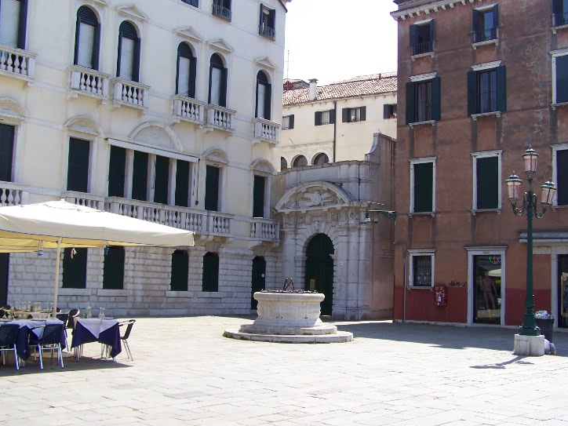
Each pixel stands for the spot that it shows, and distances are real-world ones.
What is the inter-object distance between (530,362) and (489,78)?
14.3 meters

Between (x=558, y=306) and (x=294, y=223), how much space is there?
39.9 feet

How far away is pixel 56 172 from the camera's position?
23.7 m

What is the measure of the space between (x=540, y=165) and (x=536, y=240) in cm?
268

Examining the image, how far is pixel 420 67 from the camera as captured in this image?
27.8m

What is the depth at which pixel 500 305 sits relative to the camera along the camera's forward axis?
24.6m

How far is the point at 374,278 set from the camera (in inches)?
1156

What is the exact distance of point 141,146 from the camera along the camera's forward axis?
26472 mm

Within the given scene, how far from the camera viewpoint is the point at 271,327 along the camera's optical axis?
1730cm

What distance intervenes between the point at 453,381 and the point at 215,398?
4.33 m

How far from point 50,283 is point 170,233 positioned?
11664mm

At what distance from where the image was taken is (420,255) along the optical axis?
27.0 metres

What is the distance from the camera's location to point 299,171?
3147 cm

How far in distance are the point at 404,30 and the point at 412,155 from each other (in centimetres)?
529

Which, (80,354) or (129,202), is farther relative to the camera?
(129,202)

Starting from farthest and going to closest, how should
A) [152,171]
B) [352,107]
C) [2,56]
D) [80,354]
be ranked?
1. [352,107]
2. [152,171]
3. [2,56]
4. [80,354]

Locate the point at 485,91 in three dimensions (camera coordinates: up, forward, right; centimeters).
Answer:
(457, 2597, 756)

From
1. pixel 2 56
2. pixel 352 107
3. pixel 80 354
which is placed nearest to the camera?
pixel 80 354

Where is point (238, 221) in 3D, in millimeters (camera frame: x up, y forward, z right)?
(-376, 30248, -1969)

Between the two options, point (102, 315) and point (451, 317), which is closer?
point (102, 315)

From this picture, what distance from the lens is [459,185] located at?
26.0 metres

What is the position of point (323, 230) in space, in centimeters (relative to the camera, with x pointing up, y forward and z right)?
(-75, 3028, 173)

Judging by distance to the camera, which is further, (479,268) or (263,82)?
(263,82)
